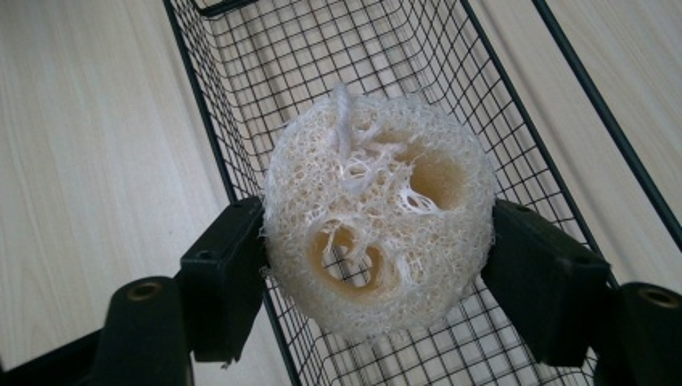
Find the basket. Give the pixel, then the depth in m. <242, 79>, 0.263 m
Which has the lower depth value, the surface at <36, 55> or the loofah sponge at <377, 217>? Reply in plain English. It's the loofah sponge at <377, 217>.
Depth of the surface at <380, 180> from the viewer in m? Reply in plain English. 0.073 m.
